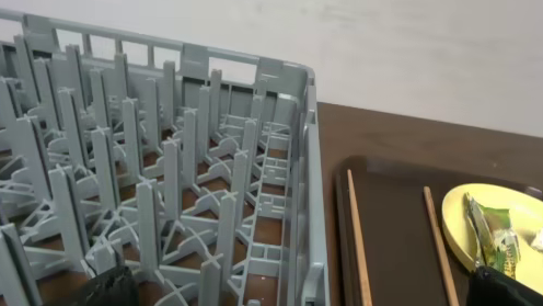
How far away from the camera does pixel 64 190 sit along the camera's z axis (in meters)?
0.235

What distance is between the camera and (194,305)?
257mm

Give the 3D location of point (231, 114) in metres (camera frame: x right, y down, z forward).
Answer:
(-0.053, -0.052, 0.493)

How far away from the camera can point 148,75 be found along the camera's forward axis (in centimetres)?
46.5

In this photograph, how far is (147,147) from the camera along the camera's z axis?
0.404m

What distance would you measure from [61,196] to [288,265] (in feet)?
0.518

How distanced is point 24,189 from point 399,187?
1.256 feet

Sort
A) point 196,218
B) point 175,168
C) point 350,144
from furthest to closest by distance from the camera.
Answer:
1. point 350,144
2. point 196,218
3. point 175,168

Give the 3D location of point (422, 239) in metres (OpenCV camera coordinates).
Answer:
(0.154, 0.088, 0.349)

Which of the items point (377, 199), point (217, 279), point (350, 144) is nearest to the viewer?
point (217, 279)

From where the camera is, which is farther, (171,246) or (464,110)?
(464,110)

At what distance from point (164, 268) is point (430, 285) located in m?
0.225

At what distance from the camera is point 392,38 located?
0.558 metres

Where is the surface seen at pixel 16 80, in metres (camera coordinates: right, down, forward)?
(-0.297, -0.084, 0.439)

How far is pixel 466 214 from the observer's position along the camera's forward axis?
383 millimetres

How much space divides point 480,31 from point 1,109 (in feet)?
2.108

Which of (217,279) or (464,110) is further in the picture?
(464,110)

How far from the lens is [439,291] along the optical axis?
0.972 feet

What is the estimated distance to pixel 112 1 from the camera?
1.819 feet

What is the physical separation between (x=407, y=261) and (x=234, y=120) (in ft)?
0.927

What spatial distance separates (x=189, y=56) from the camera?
458 millimetres

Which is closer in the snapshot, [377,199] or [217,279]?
[217,279]

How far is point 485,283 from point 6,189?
36.1 centimetres
